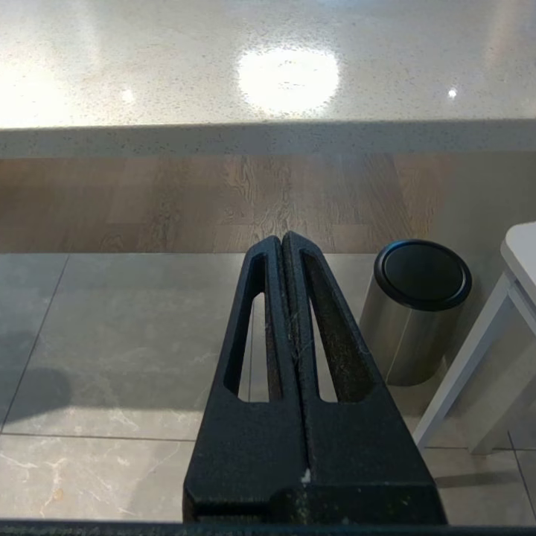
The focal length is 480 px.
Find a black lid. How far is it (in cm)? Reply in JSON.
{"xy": [422, 274], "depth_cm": 102.5}
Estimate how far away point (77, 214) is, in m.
1.63
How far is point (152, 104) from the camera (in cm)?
50.8
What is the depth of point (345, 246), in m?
1.49
